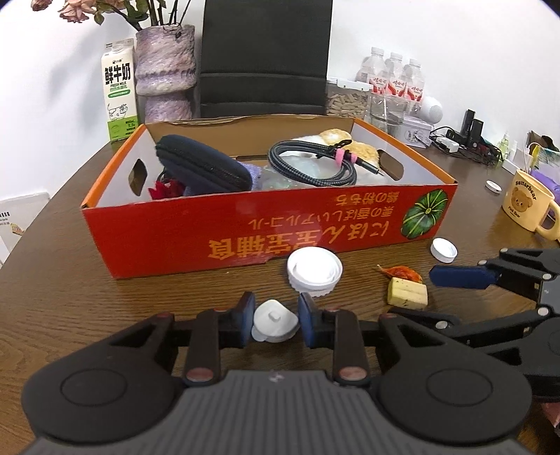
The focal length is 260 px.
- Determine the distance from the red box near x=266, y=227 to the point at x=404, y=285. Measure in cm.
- 11.6 cm
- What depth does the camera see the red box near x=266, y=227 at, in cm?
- 18.5 cm
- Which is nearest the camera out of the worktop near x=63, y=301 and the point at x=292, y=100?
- the worktop near x=63, y=301
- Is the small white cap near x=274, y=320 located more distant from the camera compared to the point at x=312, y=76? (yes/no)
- no
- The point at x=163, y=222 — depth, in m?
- 0.160 m
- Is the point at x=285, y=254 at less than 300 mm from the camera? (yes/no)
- yes
